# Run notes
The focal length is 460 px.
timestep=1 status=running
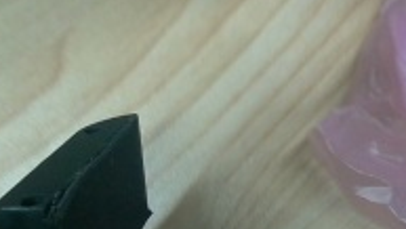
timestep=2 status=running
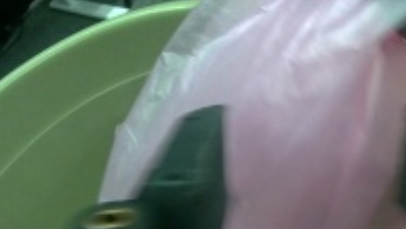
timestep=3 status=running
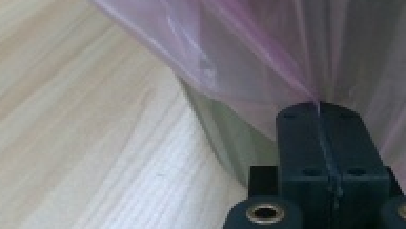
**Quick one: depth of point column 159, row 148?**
Roughly 22.8 cm.

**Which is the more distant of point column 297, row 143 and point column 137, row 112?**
Point column 137, row 112.

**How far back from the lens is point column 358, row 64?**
Roughly 10.7 cm.

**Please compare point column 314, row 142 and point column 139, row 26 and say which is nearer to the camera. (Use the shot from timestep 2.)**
Point column 314, row 142.

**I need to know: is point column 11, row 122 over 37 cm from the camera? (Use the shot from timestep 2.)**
No.

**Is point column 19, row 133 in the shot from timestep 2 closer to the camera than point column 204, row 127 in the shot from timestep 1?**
No.

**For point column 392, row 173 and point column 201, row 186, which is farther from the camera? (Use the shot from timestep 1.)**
Point column 201, row 186.

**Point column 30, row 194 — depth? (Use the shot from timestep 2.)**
Roughly 24.6 cm.

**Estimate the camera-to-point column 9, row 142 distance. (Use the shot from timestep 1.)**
Roughly 12.9 cm.

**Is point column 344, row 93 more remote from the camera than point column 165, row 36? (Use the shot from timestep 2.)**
No.

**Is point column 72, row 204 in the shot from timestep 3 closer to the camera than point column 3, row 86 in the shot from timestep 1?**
No.

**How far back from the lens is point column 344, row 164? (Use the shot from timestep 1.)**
Roughly 10.4 cm.

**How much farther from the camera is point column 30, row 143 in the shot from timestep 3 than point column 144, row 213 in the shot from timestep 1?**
13.3 cm.

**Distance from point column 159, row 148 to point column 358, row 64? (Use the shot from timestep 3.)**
Roughly 13.7 cm.

